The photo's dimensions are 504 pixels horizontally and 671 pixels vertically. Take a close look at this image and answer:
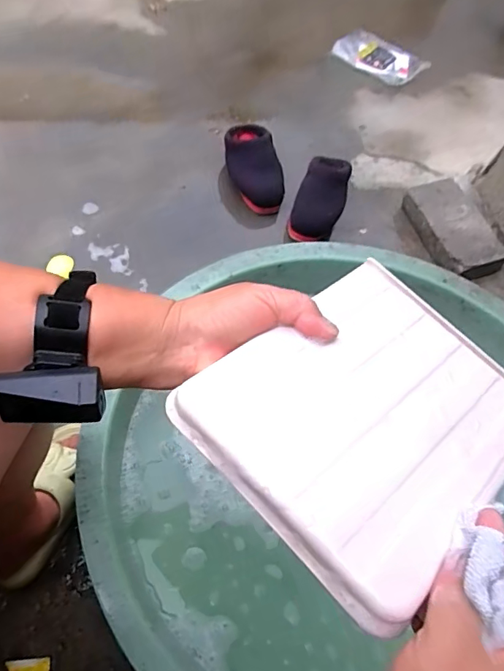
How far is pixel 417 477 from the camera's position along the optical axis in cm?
30.3

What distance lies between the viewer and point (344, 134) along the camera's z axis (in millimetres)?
1348

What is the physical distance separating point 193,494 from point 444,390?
1.384 ft

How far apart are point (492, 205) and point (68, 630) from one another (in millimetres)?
1175

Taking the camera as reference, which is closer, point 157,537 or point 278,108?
point 157,537

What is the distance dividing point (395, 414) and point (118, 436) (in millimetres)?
459

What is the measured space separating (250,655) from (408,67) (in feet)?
4.991

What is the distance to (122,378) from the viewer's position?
0.343 metres

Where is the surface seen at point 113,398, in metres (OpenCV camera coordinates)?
(-0.203, 0.093, 0.678)

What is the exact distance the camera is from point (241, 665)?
574mm

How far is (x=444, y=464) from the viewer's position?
315 mm

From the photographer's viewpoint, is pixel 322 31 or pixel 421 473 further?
pixel 322 31

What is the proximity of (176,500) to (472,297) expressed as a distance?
0.556 meters

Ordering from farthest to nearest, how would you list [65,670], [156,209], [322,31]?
[322,31] > [156,209] > [65,670]

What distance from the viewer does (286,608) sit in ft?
2.006

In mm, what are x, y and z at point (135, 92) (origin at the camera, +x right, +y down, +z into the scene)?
(-314, -623, 1314)

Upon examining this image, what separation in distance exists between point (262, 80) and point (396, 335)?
1254 millimetres

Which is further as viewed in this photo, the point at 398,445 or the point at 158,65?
the point at 158,65

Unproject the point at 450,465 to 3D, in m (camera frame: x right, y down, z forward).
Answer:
(0.120, 0.082, 0.317)

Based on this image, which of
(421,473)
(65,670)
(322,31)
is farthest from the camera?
(322,31)

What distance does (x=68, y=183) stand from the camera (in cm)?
109.2

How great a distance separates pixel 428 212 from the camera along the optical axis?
45.10 inches

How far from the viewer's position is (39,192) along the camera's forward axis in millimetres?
1062
